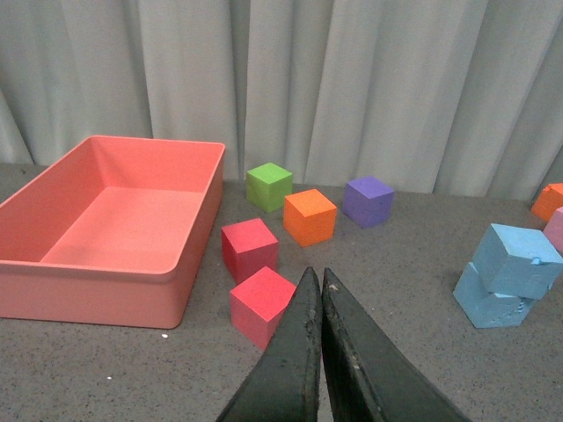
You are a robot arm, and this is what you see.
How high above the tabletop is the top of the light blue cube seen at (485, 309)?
It reaches 0.056 meters.
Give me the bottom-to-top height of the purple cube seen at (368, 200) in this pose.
It stands 0.063 meters high.
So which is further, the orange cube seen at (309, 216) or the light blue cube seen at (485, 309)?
That would be the orange cube.
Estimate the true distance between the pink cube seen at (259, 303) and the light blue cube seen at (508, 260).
~0.272 meters
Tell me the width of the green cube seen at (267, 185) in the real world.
Around 0.082 meters across.
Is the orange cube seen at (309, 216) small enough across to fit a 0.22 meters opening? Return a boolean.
True
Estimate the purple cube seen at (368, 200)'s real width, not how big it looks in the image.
Best guess: 0.082 meters.
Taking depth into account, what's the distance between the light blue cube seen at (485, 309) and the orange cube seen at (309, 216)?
Around 0.253 meters.
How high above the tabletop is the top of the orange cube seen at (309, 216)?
Its top is 0.064 meters up.
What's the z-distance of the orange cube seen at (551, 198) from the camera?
Somewhere near 0.647 meters.
